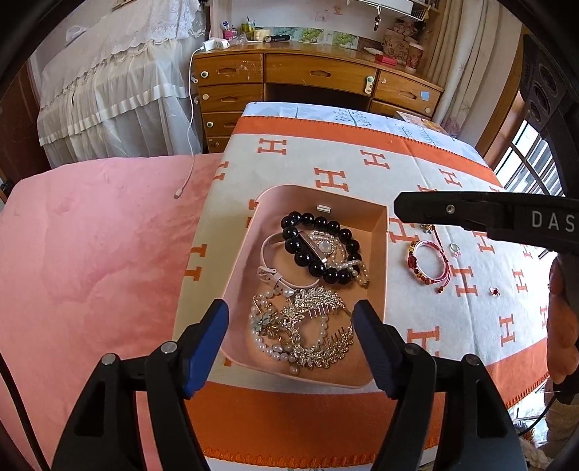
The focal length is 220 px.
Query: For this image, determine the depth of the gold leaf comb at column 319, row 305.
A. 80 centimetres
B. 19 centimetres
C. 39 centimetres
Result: B.
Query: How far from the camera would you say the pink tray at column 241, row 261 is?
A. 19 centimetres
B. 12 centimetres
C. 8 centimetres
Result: A.
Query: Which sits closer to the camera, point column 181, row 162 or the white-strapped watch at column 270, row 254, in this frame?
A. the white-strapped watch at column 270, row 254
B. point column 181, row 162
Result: A.
